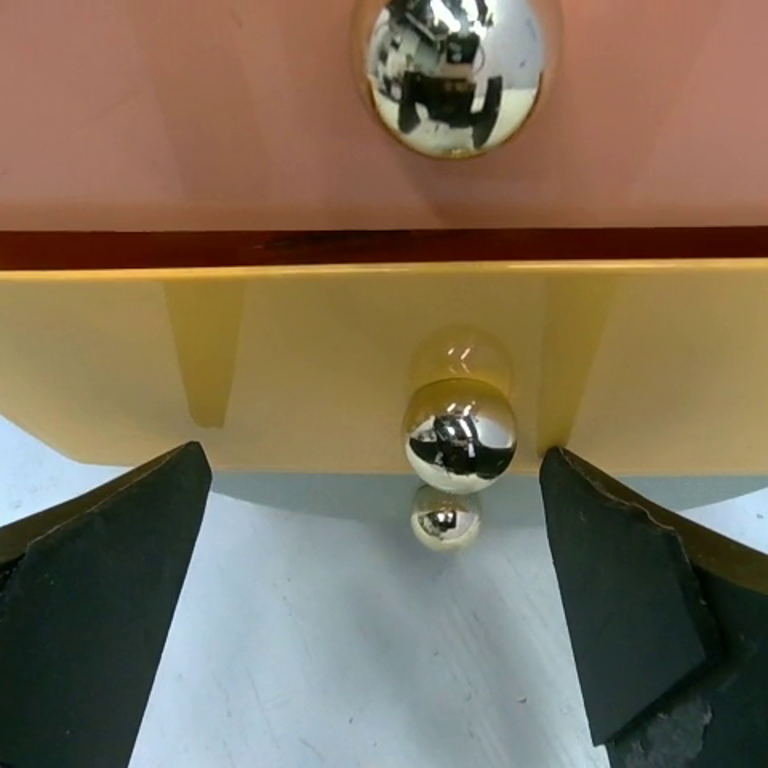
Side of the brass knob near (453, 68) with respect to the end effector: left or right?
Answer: right
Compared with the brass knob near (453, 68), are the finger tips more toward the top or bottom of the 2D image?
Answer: bottom
